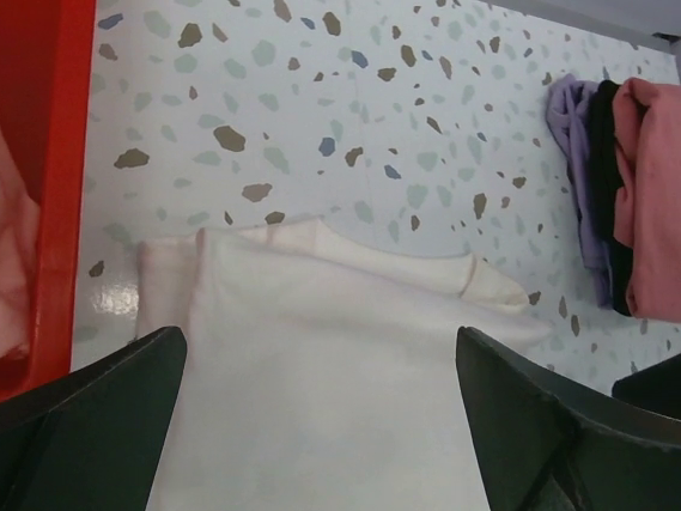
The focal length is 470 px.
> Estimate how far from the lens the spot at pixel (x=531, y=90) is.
456 mm
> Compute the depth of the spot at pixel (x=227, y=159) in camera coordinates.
301 mm
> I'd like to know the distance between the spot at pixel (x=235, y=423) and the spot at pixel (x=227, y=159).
161 mm
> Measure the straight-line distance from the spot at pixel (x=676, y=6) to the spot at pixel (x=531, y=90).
285 mm
